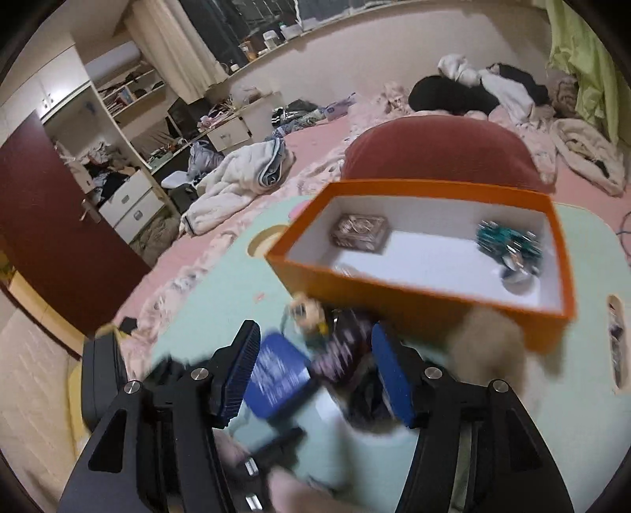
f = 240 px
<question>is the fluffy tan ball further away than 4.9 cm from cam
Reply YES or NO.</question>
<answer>YES</answer>
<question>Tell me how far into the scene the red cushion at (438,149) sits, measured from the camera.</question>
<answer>approximately 27.8 cm</answer>
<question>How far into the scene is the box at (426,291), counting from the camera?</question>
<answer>approximately 12.3 cm</answer>
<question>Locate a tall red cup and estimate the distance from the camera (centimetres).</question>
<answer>no tall red cup in this image</answer>
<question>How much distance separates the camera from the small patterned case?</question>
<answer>approximately 25.9 cm</answer>
